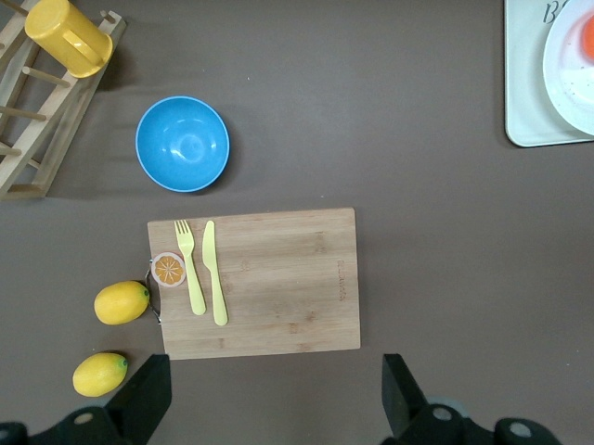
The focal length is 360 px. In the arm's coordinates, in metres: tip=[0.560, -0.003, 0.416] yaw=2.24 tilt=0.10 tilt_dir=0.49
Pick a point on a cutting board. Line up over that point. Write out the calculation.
Cutting board: at (288, 263)
Going straight down, the gripper lands at: (297, 218)
Offset right in the picture ~ -0.017 m
Offset up in the picture ~ -0.073 m
Picture right, in the arm's axes = (cos(yaw), sin(yaw)) = (cos(2.24), sin(2.24)) = (-0.620, 0.784)
Picture up, in the arm's axes = (-sin(yaw), cos(yaw)) = (-0.784, -0.620)
Move = offset right * picture right + offset up * picture up = -0.017 * (-0.620, 0.784) + (-0.073) * (-0.784, -0.620) = (0.068, 0.032) m
Goal = tip + move = (0.560, -0.003) + (0.068, 0.032) = (0.628, 0.029) m
Length of the move = sqrt(0.068**2 + 0.032**2) = 0.075 m
Already lined up (within 0.02 m)? 0.075 >= 0.02, so no
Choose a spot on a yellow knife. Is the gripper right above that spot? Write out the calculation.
Yellow knife: at (209, 250)
Going straight down, the gripper lands at: (297, 218)
Offset right in the picture ~ -0.142 m
Offset up in the picture ~ -0.048 m
Picture right, in the arm's axes = (cos(yaw), sin(yaw)) = (cos(2.24), sin(2.24)) = (-0.620, 0.784)
Picture up, in the arm's axes = (-sin(yaw), cos(yaw)) = (-0.784, -0.620)
Move = offset right * picture right + offset up * picture up = -0.142 * (-0.620, 0.784) + (-0.048) * (-0.784, -0.620) = (0.126, -0.082) m
Goal = tip + move = (0.560, -0.003) + (0.126, -0.082) = (0.686, -0.085) m
Length of the move = sqrt(0.126**2 + (-0.082)**2) = 0.150 m
Lined up (within 0.02 m)? 0.150 >= 0.02, so no
